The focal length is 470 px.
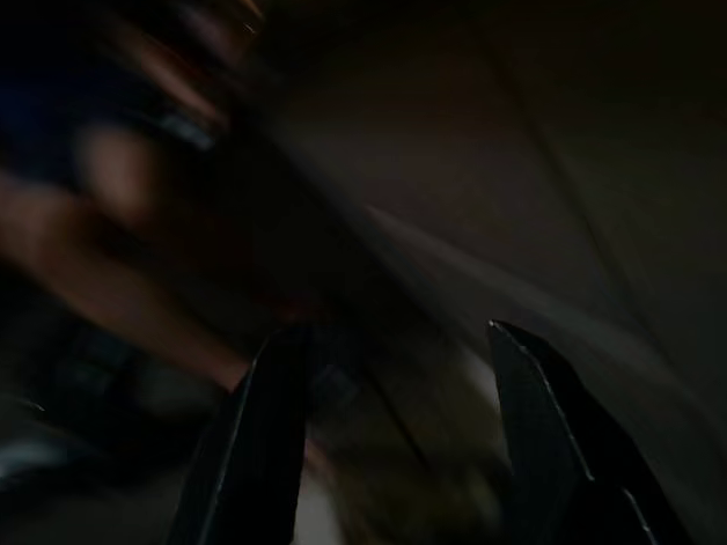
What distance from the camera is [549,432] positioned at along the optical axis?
0.252 feet

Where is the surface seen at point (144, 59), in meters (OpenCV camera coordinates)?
(-0.428, -0.415, 0.895)

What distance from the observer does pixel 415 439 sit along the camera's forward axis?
90.7 cm

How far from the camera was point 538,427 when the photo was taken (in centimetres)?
8.1

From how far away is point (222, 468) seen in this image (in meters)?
0.07

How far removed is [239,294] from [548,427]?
88.4 cm

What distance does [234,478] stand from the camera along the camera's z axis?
65 millimetres

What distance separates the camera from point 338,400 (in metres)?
0.83

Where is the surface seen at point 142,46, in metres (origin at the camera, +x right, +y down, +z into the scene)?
(-0.429, -0.438, 0.890)

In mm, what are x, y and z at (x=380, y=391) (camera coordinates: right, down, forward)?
(31, 230, 901)

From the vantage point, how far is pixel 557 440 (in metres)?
0.07

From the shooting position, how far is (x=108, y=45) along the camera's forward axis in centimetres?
92.8

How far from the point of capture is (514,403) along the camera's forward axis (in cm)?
9.2
